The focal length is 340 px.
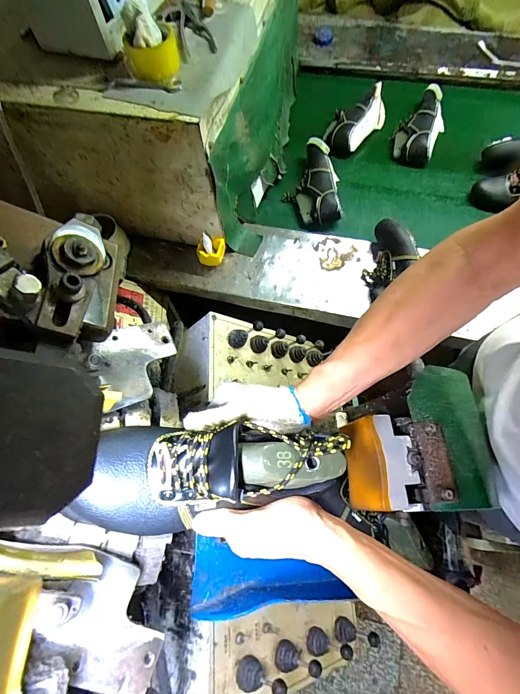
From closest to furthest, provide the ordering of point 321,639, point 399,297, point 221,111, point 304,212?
point 399,297
point 321,639
point 221,111
point 304,212

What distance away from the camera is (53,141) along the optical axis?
0.704 metres

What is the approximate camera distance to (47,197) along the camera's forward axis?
0.845m

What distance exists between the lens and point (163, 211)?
2.666 feet

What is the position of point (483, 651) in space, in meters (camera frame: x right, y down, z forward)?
(0.180, 0.246, 0.272)

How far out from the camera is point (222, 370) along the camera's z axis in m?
0.680

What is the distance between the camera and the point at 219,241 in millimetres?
863

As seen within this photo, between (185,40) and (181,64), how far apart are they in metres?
0.065

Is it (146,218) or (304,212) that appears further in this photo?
(304,212)

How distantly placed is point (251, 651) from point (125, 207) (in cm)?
93.3

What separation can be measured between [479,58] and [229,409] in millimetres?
1480

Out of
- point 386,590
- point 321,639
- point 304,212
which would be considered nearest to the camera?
point 386,590

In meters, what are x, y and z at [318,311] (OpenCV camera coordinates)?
(0.145, -0.088, 0.839)

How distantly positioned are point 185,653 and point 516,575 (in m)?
1.266

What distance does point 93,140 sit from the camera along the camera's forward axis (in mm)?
677

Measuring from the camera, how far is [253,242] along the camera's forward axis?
916mm

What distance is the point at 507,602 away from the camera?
1178mm

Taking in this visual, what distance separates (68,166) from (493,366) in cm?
91.9

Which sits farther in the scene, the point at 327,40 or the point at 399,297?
the point at 327,40

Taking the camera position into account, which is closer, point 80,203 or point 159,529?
point 159,529

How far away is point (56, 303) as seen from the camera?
0.885ft

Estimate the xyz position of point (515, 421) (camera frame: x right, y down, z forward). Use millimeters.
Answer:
(314, 92, 416)

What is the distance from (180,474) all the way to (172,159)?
0.618m
